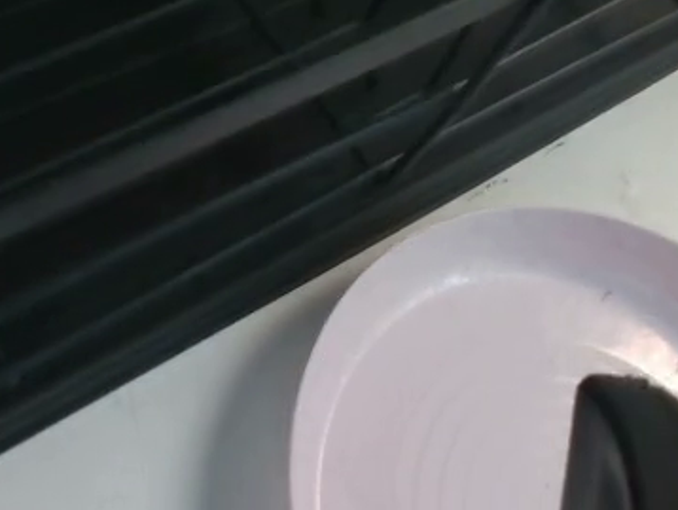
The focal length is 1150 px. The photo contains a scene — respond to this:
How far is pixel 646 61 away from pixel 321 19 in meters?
0.116

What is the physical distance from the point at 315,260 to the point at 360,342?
3.0 centimetres

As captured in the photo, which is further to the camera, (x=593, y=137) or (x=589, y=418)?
(x=593, y=137)

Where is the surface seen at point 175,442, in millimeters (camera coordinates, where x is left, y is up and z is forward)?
(44, -51, 312)

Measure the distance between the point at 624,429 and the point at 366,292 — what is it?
23.1cm

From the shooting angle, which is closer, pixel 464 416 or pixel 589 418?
pixel 589 418

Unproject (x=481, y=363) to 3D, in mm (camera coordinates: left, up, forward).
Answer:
(-42, -32, 344)

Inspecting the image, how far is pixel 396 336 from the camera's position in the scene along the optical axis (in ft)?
1.117

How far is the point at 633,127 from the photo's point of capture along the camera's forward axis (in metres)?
0.406

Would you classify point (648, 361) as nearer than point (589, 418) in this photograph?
No

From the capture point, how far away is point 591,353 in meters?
0.355

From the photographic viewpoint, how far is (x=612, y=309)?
1.192 feet

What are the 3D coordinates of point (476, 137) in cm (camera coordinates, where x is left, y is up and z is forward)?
(-4.4, 3.8, 37.5)

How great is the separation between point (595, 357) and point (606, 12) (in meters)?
0.133

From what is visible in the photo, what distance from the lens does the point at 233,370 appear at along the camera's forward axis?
0.327m

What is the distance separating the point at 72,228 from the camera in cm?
33.0

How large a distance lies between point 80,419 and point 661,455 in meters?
0.235

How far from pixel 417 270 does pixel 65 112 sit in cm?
11.7

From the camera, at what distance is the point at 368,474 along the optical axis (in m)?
0.319

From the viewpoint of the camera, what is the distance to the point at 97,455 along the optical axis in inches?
12.03

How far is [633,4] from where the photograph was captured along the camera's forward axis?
0.423 metres
